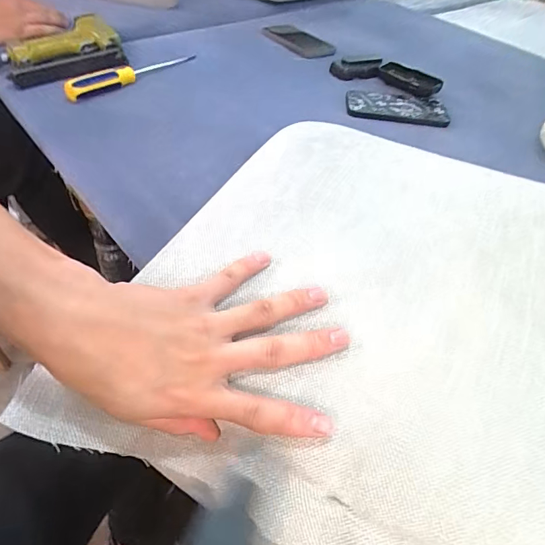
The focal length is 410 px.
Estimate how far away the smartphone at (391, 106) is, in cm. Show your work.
Edges: (345, 101), (448, 114)
True size across the view ~ 16.7 cm
Size in pixels = sqrt((448 - 345)**2 + (114 - 101)**2) = 104 px
Depth = focal length * true size / size in pixels = 410 * 16.7 / 104 = 65.8 cm
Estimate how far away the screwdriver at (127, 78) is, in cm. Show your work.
Edges: (65, 96), (194, 55)
True size across the view ~ 22.2 cm
Size in pixels = sqrt((194 - 65)**2 + (96 - 55)**2) = 135 px
Depth = focal length * true size / size in pixels = 410 * 22.2 / 135 = 67.4 cm
